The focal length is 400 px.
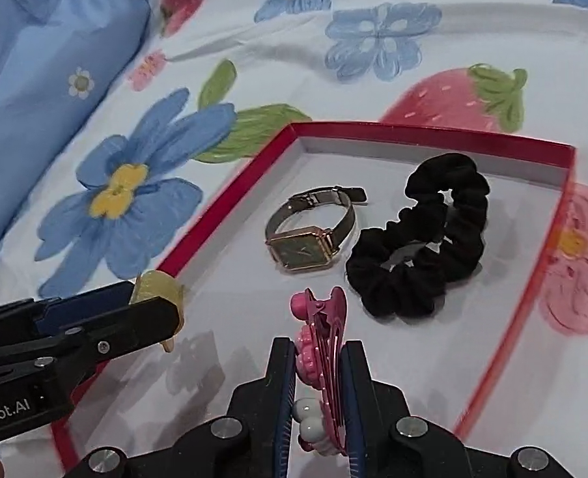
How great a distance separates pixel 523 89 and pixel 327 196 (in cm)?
15.1

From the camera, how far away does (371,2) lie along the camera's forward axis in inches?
13.55

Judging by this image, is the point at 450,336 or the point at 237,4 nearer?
the point at 450,336

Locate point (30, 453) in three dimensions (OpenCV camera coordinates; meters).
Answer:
(-0.183, 0.145, 0.202)

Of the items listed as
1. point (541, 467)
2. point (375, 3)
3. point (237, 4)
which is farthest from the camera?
point (237, 4)

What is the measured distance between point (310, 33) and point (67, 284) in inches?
13.38

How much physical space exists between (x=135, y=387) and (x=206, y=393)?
0.204 ft

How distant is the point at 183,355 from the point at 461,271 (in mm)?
167

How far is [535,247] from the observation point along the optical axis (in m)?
0.167

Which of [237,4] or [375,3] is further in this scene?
[237,4]

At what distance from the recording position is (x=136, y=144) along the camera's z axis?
444mm

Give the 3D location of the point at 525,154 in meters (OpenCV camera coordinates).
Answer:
(0.120, -0.045, 0.181)

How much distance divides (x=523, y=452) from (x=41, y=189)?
636mm

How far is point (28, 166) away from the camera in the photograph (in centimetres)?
52.5

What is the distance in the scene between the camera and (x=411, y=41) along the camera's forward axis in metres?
0.304

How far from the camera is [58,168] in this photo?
522 mm

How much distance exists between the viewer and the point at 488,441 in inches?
5.04

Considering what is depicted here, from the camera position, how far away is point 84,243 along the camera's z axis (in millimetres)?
377

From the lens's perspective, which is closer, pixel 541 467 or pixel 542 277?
pixel 541 467

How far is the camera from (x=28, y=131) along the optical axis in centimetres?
51.8

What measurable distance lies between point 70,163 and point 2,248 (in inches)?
6.37

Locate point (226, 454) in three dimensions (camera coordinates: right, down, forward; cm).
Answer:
(-1.4, 4.3, 7.2)

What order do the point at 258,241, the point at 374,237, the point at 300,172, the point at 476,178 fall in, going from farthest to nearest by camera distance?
the point at 300,172 > the point at 258,241 > the point at 374,237 > the point at 476,178
